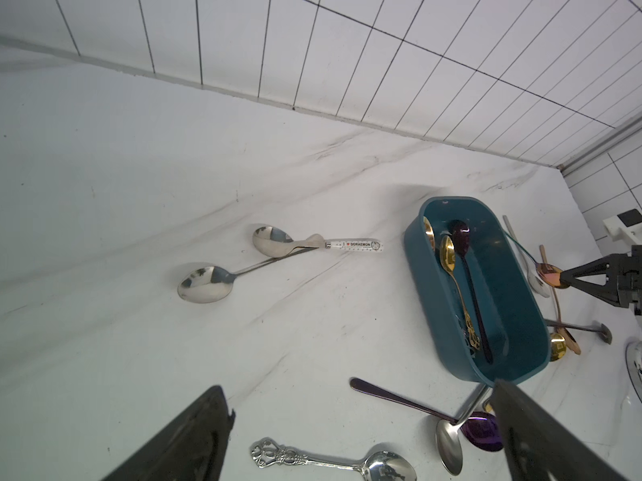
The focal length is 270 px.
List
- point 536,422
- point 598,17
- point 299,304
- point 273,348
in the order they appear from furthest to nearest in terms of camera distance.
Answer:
point 598,17 > point 299,304 > point 273,348 > point 536,422

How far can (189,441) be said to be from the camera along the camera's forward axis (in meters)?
0.085

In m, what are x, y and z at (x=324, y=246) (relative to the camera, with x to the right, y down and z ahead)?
(0.007, 0.008, 0.358)

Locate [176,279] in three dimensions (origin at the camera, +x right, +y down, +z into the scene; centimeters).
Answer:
(-14.1, 3.7, 29.1)

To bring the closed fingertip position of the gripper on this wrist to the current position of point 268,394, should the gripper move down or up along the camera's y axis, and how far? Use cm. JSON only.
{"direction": "down", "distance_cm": 9.1}

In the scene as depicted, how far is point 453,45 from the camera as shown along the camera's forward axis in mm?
385

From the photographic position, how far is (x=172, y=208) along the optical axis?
0.319 metres

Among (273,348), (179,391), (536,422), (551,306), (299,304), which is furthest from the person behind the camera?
(551,306)

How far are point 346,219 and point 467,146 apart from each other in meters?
0.390

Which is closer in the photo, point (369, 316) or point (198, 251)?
point (198, 251)

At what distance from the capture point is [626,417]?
41.5cm

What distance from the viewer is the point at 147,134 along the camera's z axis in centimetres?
34.5

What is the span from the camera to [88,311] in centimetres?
26.2

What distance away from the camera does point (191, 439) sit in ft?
0.283

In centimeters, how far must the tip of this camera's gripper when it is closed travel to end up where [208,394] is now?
5.0

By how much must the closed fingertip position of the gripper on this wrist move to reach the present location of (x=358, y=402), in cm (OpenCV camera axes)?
(3.0, 11.7, 20.1)

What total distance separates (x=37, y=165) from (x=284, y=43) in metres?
0.288

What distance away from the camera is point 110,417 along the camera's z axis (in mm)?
238

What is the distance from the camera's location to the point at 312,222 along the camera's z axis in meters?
0.368

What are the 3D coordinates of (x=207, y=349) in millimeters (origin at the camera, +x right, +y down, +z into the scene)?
(-106, 98, 275)

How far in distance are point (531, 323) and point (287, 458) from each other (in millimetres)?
353

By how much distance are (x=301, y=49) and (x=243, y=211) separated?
8.56 inches

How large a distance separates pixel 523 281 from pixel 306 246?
31.9 centimetres

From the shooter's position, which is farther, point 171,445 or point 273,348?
point 273,348

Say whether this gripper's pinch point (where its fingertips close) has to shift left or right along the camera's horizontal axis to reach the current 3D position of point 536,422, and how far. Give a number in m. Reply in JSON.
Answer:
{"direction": "right", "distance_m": 0.039}

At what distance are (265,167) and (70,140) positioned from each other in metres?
0.193

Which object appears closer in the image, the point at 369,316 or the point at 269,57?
the point at 369,316
